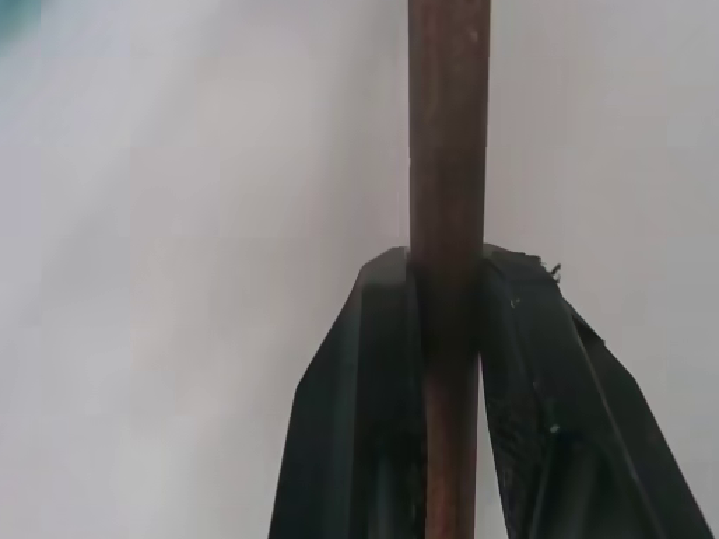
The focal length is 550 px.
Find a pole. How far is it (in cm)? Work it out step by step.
Position in the image: (448, 88)
Edges: (410, 214), (483, 214)
Span in pixels = 483 − 410 = 73 px
True span ≈ 1.1 cm
Distance from the camera = focal length × true span / span in pixels = 550 × 1.1 / 73 = 8.3 cm
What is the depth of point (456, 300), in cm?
8.5
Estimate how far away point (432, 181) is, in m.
0.083
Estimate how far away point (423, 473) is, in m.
0.061
